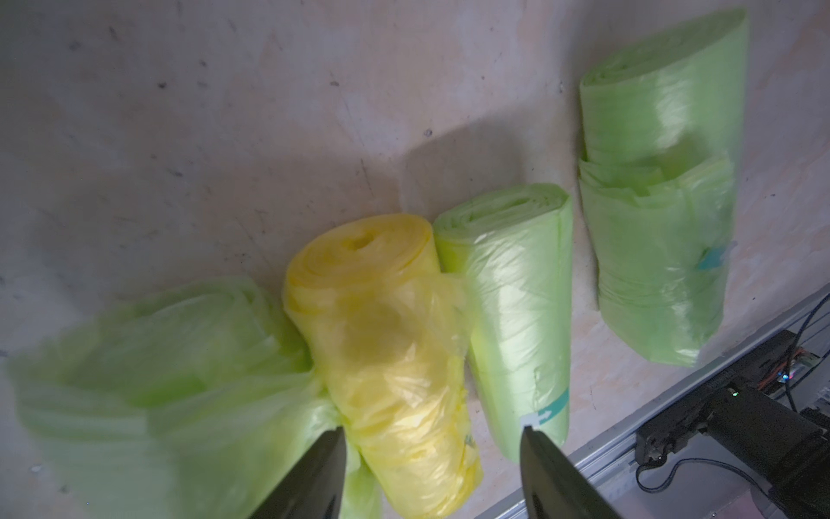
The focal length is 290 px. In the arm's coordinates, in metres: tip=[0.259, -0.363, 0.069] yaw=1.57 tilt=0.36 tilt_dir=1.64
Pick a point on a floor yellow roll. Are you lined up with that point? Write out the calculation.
Floor yellow roll: at (391, 350)
Going straight down, the gripper lands at: (420, 426)
Offset right in the image: about -0.007 m
Offset up in the image: about 0.028 m
Image right, in the arm's axes = (cos(yaw), sin(yaw)) = (cos(1.57), sin(1.57)) = (0.001, 1.000)
Image up, in the arm's axes = (-sin(yaw), cos(yaw)) = (-1.000, 0.001)
Move = offset right * image right + offset up * image up = -0.007 * (0.001, 1.000) + 0.028 * (-1.000, 0.001) = (-0.028, -0.007) m
Goal = tip + move = (0.259, -0.363) + (-0.028, -0.007) = (0.231, -0.370) m
Length of the move = sqrt((-0.028)^2 + (-0.007)^2) = 0.029 m
Lined up (within 0.02 m)? 0.029 >= 0.02, so no
